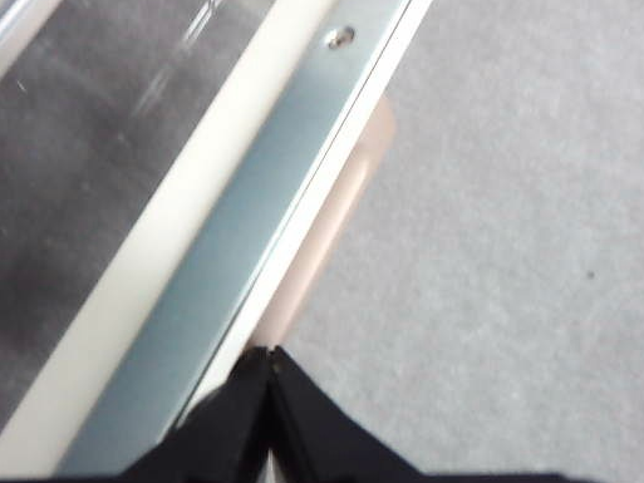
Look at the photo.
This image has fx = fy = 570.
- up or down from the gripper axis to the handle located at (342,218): up
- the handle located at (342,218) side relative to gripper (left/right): right
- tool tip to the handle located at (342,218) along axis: 35 mm
